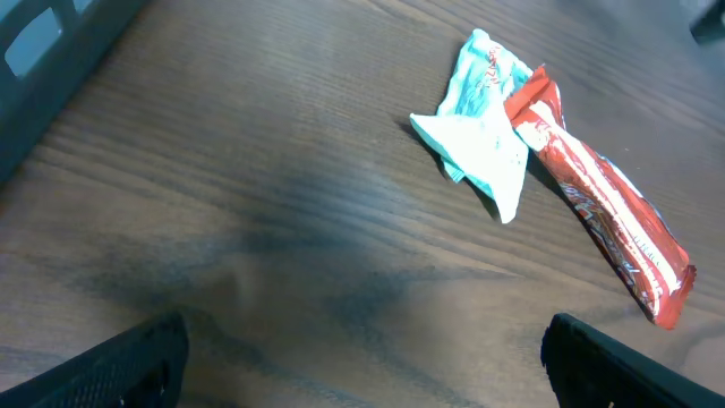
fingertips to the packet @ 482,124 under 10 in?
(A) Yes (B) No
(A)
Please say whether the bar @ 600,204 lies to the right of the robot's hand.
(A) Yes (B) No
(A)
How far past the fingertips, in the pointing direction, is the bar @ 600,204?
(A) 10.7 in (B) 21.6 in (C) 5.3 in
(C)
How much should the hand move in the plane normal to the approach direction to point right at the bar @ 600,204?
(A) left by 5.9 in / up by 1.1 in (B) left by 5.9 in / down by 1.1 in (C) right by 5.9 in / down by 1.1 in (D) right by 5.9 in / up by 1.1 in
(C)
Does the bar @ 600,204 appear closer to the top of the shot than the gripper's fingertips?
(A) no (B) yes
(B)
